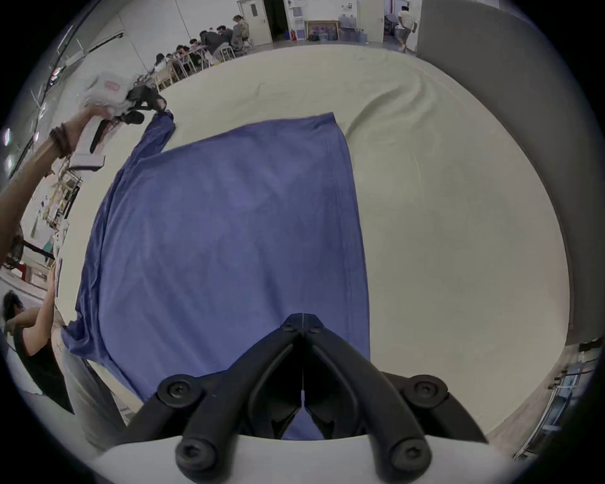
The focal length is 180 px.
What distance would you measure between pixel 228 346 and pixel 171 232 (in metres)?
0.15

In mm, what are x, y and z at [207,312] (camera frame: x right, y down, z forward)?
(-94, 70, 153)

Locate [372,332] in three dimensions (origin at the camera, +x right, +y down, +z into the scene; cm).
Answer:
(5.8, 7.5, 12.9)

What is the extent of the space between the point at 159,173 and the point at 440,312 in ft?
1.43

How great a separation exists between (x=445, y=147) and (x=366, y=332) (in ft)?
0.94

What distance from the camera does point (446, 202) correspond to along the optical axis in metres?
0.16

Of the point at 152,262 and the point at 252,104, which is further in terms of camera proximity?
the point at 252,104

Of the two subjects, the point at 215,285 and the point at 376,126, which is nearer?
the point at 215,285

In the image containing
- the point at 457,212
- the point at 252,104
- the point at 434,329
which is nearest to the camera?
the point at 434,329

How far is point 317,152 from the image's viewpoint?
7.90 inches

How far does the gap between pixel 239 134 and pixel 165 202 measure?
0.507ft

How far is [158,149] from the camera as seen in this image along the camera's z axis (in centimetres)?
27.0

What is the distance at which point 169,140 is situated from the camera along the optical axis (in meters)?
0.29

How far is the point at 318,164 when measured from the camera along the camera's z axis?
19.4cm

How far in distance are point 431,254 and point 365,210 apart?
0.08 metres

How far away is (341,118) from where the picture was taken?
23.0cm

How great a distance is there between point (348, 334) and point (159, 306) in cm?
20.1

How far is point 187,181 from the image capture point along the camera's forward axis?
212mm

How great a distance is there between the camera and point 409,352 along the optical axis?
11.8 cm

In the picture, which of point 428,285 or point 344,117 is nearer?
point 428,285

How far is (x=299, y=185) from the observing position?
18.5 cm

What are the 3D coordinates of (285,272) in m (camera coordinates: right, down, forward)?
(-0.015, 0.027, 0.157)

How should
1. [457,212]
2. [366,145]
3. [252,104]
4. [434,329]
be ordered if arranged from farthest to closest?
1. [252,104]
2. [366,145]
3. [457,212]
4. [434,329]
